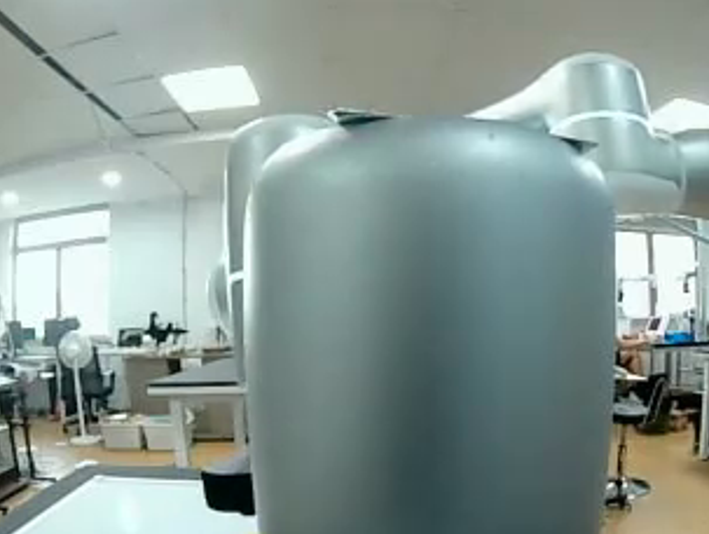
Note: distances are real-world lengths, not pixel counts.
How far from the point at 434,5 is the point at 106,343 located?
4.849 metres

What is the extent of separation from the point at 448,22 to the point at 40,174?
4022mm

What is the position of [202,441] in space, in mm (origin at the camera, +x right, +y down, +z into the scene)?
(-1279, 1363, 3732)

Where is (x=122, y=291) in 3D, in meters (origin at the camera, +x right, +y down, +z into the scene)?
(-2.711, 0.187, 5.337)

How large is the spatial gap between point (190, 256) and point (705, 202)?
5414 millimetres

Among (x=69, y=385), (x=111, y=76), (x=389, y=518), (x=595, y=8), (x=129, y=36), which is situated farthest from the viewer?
(x=69, y=385)

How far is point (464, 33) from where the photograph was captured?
266.5 cm

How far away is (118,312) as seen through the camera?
529.8 cm

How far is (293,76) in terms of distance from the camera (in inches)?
126.68

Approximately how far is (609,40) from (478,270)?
10.370 ft

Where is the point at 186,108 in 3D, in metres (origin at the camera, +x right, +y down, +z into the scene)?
(-1.316, -1.249, 3.557)

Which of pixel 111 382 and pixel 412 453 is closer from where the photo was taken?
pixel 412 453

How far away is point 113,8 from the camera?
2139mm

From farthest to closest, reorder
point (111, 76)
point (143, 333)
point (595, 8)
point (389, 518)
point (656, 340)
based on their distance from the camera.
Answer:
point (143, 333) > point (656, 340) > point (111, 76) > point (595, 8) > point (389, 518)

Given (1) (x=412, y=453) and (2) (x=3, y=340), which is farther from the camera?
(2) (x=3, y=340)

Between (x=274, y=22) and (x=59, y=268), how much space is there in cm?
449.7

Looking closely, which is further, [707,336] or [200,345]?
[200,345]

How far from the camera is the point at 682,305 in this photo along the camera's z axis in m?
4.384

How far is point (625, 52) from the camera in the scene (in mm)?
2586

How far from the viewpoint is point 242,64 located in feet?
9.846

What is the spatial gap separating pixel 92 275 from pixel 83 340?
1.629 metres

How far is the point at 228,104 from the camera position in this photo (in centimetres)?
355.1

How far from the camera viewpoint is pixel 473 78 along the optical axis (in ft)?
10.585
